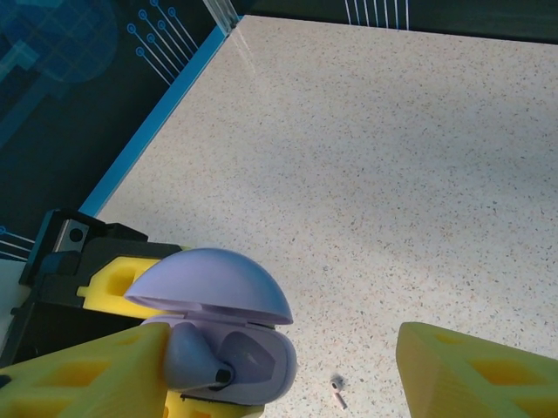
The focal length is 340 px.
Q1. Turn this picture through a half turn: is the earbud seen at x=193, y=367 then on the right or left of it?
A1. right

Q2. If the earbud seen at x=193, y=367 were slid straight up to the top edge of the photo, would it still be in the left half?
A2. yes

